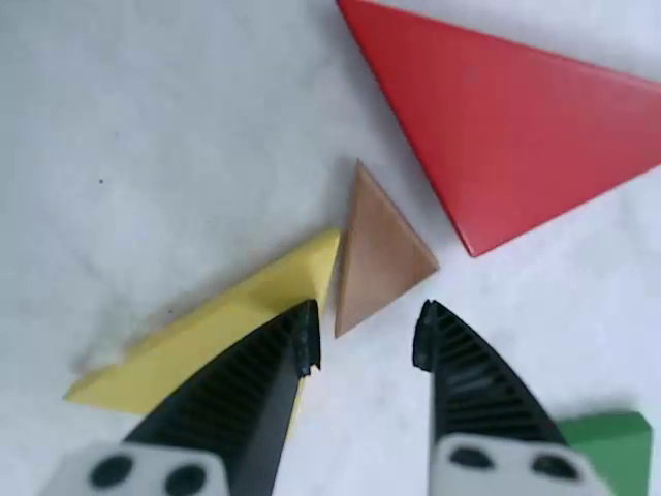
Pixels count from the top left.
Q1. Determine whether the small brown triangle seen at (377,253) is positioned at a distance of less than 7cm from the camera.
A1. no

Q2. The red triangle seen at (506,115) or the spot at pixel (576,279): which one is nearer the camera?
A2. red triangle seen at (506,115)

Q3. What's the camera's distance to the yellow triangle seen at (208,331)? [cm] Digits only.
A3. 14

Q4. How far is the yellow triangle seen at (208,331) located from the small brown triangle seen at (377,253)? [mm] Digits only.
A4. 54

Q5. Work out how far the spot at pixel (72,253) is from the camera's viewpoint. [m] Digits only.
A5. 0.13

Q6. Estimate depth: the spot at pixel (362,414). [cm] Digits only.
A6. 16

